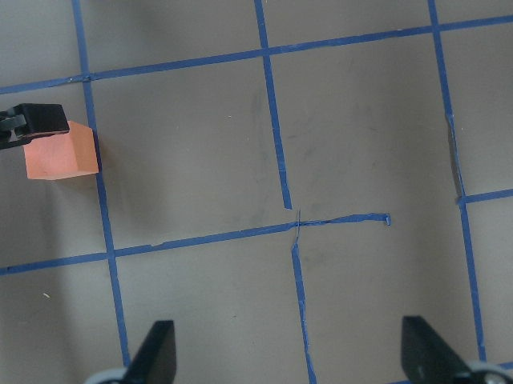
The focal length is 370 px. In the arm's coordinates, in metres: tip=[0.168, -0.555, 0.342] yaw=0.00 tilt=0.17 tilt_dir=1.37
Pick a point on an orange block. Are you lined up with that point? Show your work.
Orange block: at (58, 156)
Spot straight below the gripper: (261, 251)
Gap right in the image ≈ -0.238 m
Gap up in the image ≈ 0.122 m
Image right, in the arm's axes = (cos(yaw), sin(yaw)) = (cos(0.00), sin(0.00)) = (1.000, 0.000)
Image up, in the arm's axes = (-sin(yaw), cos(yaw)) = (0.000, 1.000)
Move = gap right × image right + gap up × image up = -0.238 × (1.000, 0.000) + 0.122 × (0.000, 1.000) = (-0.238, 0.122) m
Goal = tip + move = (0.168, -0.555) + (-0.238, 0.122) = (-0.070, -0.433) m
Distance to move = √((-0.238)² + 0.122²) = 0.267 m
Lined up (within 0.02 m)? 0.267 ≥ 0.02, so no
